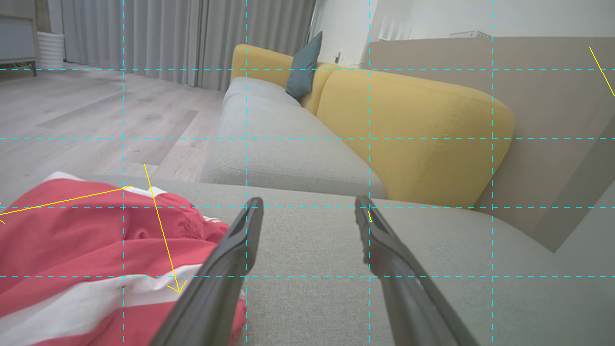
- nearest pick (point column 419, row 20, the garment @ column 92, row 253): The garment @ column 92, row 253.
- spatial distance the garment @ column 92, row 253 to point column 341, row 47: 2429 mm.
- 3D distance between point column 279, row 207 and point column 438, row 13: 1750 mm.
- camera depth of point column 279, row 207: 420 mm.
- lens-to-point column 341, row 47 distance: 2149 mm.
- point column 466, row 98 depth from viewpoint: 647 mm.
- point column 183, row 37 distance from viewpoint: 2926 mm.
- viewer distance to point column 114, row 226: 179 mm.
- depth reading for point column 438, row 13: 1433 mm.
